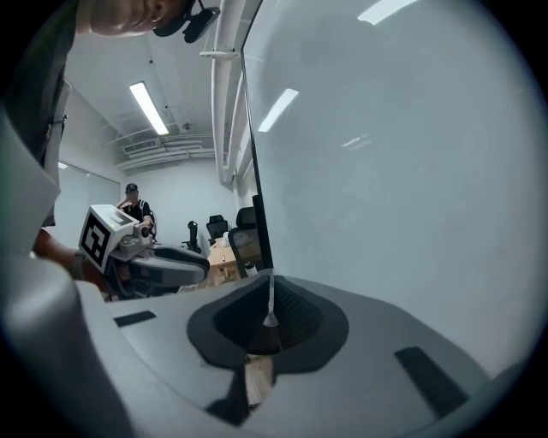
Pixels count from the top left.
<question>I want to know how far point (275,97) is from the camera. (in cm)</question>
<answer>17 cm</answer>
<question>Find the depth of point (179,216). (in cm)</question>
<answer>278 cm</answer>
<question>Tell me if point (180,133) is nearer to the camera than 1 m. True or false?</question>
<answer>false</answer>
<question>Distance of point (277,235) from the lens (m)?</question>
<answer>0.25 m</answer>
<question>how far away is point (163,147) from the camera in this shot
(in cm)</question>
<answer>229 cm</answer>
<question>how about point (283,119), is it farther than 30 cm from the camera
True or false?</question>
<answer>false</answer>
